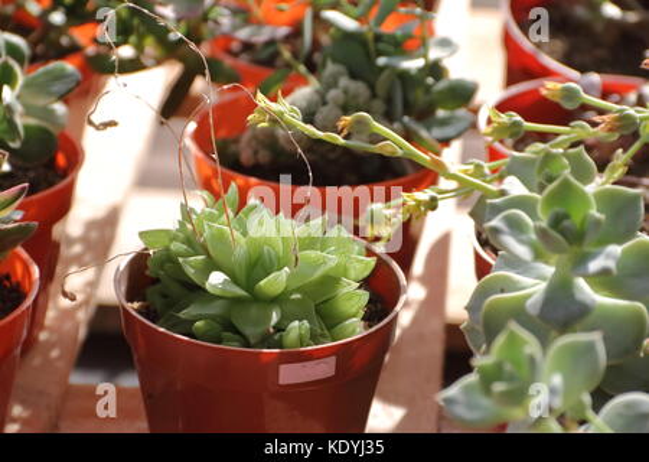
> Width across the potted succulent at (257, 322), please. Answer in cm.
Measured across, the potted succulent at (257, 322) comes to 9.9 cm.
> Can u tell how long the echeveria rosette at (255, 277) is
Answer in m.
The span of the echeveria rosette at (255, 277) along its longest direction is 0.081 m.
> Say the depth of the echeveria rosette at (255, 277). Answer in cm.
The z-distance from the camera to the echeveria rosette at (255, 277) is 67.8 cm.
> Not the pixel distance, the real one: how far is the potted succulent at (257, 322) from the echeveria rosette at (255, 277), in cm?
The Euclidean distance from the potted succulent at (257, 322) to the echeveria rosette at (255, 277) measures 2.0 cm.
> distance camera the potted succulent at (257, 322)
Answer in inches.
The potted succulent at (257, 322) appears at a camera distance of 26.2 in.
